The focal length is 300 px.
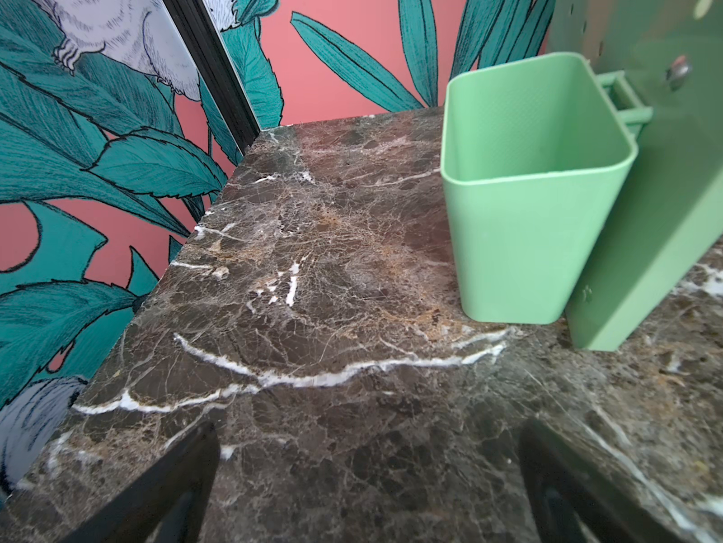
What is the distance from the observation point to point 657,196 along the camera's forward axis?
100 mm

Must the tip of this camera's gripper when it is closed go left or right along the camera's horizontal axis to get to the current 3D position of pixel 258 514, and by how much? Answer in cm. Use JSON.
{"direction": "left", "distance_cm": 5.1}

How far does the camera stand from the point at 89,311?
10.81 inches

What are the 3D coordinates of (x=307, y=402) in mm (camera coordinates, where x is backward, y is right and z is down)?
(-180, -31, 71)

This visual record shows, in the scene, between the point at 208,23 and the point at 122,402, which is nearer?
the point at 122,402

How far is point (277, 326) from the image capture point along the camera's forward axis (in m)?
0.217

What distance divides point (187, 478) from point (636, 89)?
18.8 cm

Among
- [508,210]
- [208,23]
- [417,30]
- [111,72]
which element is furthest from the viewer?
[208,23]

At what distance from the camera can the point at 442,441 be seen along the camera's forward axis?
0.503 ft

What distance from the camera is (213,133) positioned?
418 millimetres

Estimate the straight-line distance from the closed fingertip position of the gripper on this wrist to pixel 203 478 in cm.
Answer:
4.7

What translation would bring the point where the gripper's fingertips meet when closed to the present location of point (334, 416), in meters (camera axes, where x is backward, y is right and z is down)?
(-0.076, -0.016, 0.027)

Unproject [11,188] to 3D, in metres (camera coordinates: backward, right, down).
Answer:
(-0.222, -0.252, -0.056)

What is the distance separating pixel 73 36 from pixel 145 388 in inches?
11.16

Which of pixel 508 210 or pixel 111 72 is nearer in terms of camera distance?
pixel 508 210

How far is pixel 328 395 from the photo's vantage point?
0.589ft

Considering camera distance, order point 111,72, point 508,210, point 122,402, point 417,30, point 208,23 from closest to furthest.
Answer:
1. point 508,210
2. point 122,402
3. point 111,72
4. point 417,30
5. point 208,23

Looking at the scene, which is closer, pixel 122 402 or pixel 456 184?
pixel 456 184

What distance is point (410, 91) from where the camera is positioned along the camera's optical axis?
0.385 meters

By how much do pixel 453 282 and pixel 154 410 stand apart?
20.8 centimetres

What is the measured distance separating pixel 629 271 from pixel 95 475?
287 mm

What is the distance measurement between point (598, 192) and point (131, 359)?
28.8 centimetres

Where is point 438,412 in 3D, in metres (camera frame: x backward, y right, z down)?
(-0.162, 0.041, 0.069)

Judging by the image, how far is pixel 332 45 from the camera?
14.31 inches

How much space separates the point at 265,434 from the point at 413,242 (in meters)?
0.154

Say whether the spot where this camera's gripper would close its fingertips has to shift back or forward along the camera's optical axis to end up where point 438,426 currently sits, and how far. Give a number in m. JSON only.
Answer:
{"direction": "forward", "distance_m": 0.062}

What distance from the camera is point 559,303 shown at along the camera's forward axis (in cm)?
14.9
